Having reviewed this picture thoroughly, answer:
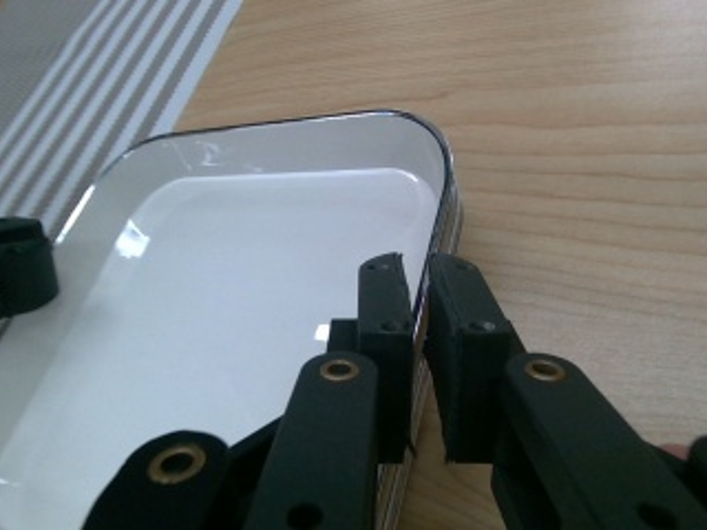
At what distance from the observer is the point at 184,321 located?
0.175 meters

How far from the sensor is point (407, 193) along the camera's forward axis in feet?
0.540

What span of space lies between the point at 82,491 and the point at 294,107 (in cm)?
16.6

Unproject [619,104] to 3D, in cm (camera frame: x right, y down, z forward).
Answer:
(8.7, -5.3, 15.3)

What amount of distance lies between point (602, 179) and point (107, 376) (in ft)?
0.591

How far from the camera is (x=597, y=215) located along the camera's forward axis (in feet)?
0.454

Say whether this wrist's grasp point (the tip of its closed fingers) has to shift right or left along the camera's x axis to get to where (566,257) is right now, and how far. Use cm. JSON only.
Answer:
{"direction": "right", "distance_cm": 4.8}

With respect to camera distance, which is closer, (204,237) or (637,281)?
(637,281)

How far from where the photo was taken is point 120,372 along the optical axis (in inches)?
6.85

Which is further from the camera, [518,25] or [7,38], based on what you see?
[7,38]

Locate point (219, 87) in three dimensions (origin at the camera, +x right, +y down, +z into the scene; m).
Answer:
(-0.068, -0.091, 0.247)

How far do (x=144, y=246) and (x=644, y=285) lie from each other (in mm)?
182

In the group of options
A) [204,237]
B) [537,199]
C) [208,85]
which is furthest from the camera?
[208,85]

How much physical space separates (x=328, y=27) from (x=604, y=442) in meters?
0.232

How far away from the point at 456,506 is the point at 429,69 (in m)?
0.160

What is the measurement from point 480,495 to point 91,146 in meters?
0.261

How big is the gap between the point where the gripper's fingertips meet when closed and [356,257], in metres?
0.052

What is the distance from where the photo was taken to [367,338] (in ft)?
0.253

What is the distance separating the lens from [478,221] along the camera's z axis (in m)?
0.153

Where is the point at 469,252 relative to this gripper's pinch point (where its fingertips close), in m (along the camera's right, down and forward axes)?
(0.023, -0.012, 0.037)

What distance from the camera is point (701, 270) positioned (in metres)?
0.121

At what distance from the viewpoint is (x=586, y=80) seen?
0.162 m

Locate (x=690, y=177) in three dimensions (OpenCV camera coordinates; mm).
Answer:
(97, -25, 133)

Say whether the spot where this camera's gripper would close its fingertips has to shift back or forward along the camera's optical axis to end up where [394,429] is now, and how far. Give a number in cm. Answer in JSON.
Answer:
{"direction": "back", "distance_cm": 3.2}

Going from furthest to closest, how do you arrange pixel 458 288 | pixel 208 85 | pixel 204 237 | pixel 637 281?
pixel 208 85 > pixel 204 237 > pixel 637 281 > pixel 458 288

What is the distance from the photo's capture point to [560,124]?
0.518 ft

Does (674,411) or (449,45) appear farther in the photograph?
(449,45)
